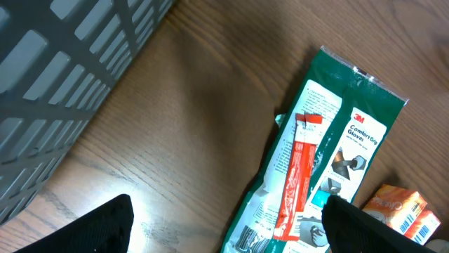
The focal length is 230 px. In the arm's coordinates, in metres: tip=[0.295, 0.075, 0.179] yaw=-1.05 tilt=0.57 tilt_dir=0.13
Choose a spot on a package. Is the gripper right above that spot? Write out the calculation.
Package: pixel (342, 95)
Where the gripper would land: (188, 164)
Offset right in the picture ≈ 0.179 m
Offset up in the picture ≈ 0.085 m
Picture right, in the arm's axes = (cos(yaw), sin(yaw)) = (cos(-1.05), sin(-1.05)) = (0.498, -0.867)
Picture up, in the arm's axes = (-sin(yaw), cos(yaw)) = (0.867, 0.498)
Move = offset right × picture right + offset up × picture up = 0.179 × (0.498, -0.867) + 0.085 × (0.867, 0.498) = (0.163, -0.113) m
New position = tip + move = (0.295, 0.075) + (0.163, -0.113) = (0.458, -0.038) m
Length of the move = √(0.163² + (-0.113)²) = 0.198 m
Lined up (within 0.02 m)? 0.198 ≥ 0.02, so no
